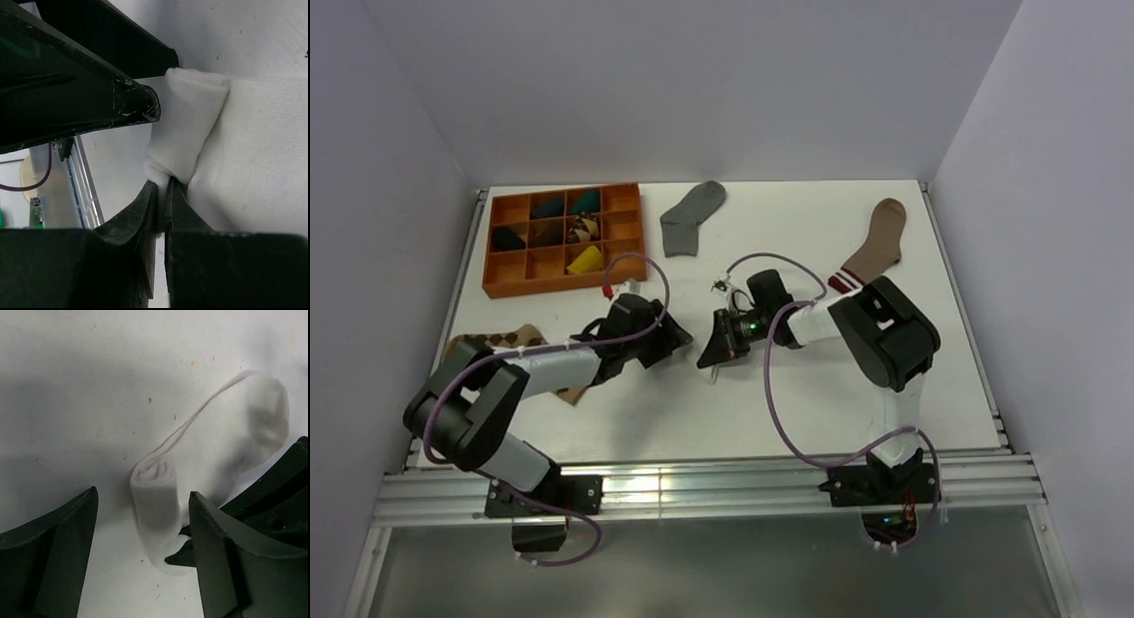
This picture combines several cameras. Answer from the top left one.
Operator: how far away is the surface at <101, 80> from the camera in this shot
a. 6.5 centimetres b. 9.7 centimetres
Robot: b.
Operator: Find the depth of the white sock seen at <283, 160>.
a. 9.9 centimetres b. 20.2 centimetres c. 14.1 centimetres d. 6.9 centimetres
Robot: a.
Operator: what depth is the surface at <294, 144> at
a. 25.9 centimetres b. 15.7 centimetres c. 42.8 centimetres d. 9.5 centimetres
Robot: d.
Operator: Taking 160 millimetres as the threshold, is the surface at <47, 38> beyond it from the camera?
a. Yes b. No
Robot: b.
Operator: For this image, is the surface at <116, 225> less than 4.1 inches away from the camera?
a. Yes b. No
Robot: a.
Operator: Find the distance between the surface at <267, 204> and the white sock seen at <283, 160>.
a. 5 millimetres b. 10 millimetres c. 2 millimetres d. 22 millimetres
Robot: d.
